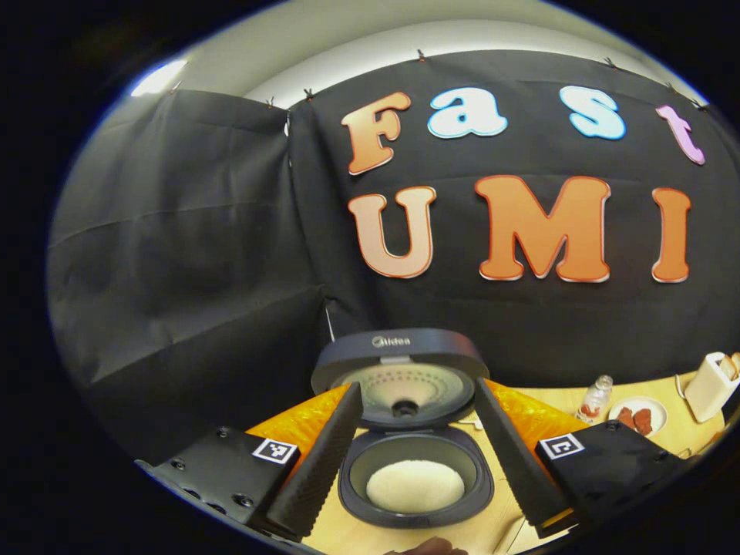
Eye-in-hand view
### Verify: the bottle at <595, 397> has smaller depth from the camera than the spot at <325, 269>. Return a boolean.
True

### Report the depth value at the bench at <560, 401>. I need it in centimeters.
Close to 44.6 cm.

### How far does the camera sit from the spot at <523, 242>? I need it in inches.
That's 20.3 in.

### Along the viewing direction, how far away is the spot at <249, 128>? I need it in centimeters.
It's about 74.8 cm away.

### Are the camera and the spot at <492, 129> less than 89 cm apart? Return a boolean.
True

